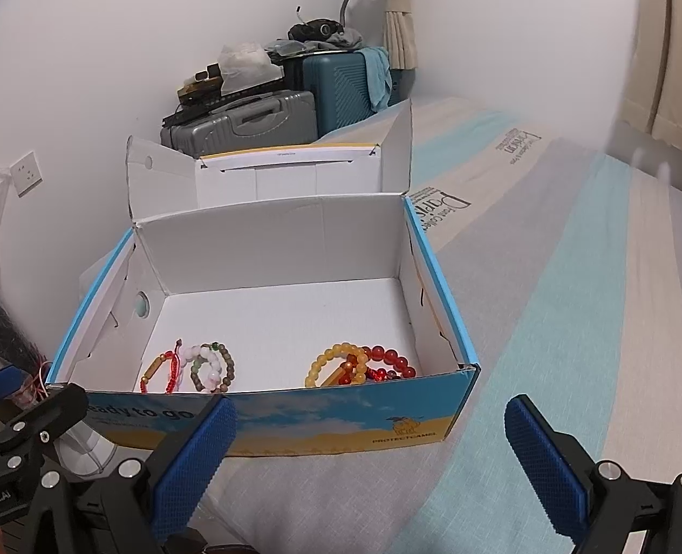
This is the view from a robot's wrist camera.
ok so point (x=533, y=173) and point (x=472, y=235), which one is further away from the camera in this shot
Point (x=533, y=173)
Point (x=509, y=293) or point (x=638, y=407): which one is nearer the camera?
Point (x=638, y=407)
Distance of point (x=366, y=342) relative to point (x=509, y=293)? [mm]
207 mm
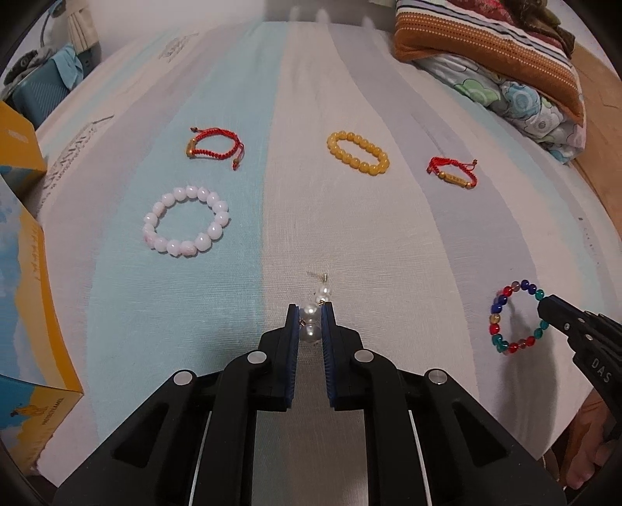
ok so point (x=215, y=336) and point (x=438, y=219), which one is further away from the camera in this shot
Point (x=438, y=219)
Point (x=283, y=110) or point (x=244, y=343): which one is nearer the camera?
Point (x=244, y=343)
Distance of point (x=457, y=332) relative to point (x=162, y=132)? [mm]
392 mm
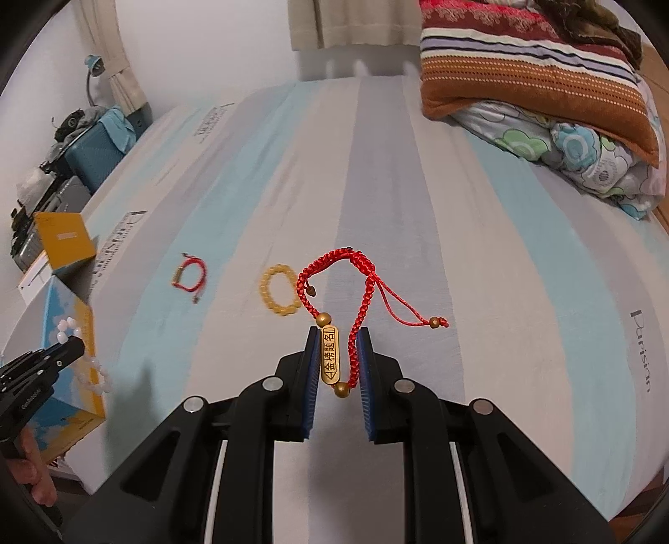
ok so point (x=508, y=373) and point (x=420, y=255), which one is further away from the camera in this shot
Point (x=420, y=255)
Point (x=330, y=175) or point (x=169, y=403): which one is nearer the camera?
Point (x=169, y=403)
Distance of point (x=259, y=289) relative to point (x=420, y=255)? [mm]
211 mm
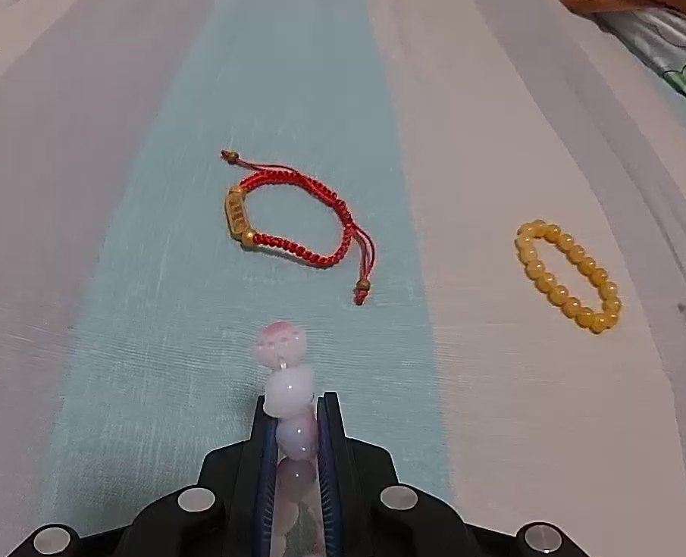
ok so point (x=283, y=220) and point (x=219, y=40), which one is further away from the camera in this shot
Point (x=219, y=40)
Point (x=302, y=211) or point (x=3, y=336): which one is nearer the camera?
Point (x=3, y=336)
Distance of point (x=3, y=336) relative to point (x=219, y=40)? [mm]
272 mm
